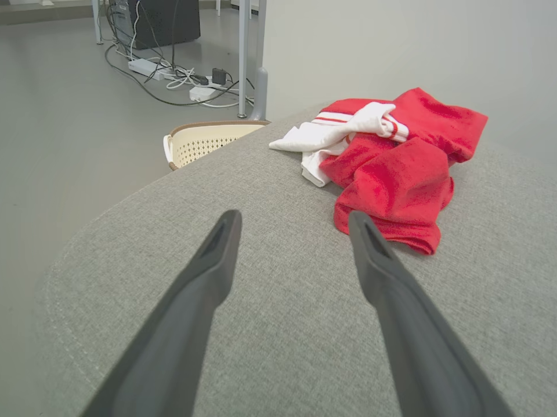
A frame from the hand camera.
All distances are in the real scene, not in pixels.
Euclidean the point at (432, 117)–the point at (214, 399)	10.2 inches
Euclidean distance the point at (374, 288) to the point at (475, 372)	1.2 inches
far object the point at (432, 117) vs the point at (279, 353)	the point at (432, 117)
the point at (426, 29) depth	22.5 inches
distance between the point at (479, 103) and the point at (279, 353)	27.1 inches
